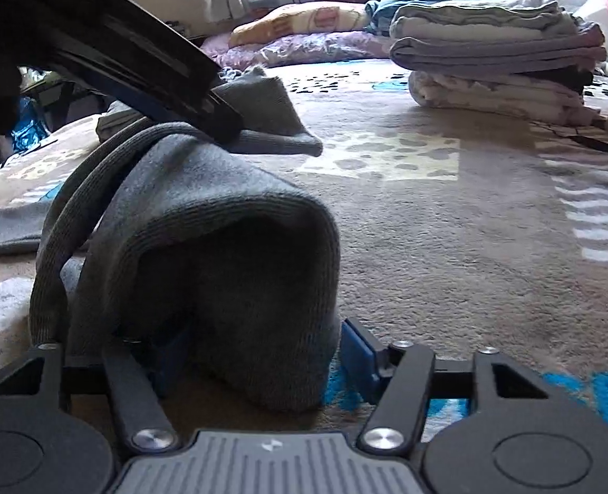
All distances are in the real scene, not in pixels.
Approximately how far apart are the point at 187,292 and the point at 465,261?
14.1 cm

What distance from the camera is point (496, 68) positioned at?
392 millimetres

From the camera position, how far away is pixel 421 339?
156mm

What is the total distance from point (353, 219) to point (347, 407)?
0.14 m

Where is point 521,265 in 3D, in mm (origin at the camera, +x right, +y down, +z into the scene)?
(115, 10, 184)

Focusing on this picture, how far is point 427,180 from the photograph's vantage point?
0.947ft

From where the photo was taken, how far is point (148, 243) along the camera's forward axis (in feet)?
0.35

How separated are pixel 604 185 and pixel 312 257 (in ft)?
0.88

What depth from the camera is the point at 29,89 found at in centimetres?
119.3

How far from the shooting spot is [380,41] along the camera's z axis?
3.653 feet

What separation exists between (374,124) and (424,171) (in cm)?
15.2

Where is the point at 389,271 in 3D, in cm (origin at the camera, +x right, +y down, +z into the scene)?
(4.4, 1.3, 19.9)

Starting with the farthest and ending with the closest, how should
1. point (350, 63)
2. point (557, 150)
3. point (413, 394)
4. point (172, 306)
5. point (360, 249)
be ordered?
point (350, 63) > point (557, 150) > point (360, 249) > point (172, 306) > point (413, 394)

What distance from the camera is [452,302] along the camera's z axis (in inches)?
6.73

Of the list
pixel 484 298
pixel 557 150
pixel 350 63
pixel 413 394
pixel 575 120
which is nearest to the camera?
pixel 413 394

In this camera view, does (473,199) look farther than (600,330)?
Yes

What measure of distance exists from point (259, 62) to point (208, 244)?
133.6 cm

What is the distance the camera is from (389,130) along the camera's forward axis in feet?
1.37

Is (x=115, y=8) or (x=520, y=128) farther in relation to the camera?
(x=520, y=128)

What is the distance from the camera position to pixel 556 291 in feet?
0.53

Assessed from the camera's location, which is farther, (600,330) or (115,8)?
(600,330)

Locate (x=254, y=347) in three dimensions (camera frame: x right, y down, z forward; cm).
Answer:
(-1.7, 3.5, 13.3)

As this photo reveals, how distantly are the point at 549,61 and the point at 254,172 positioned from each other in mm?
424
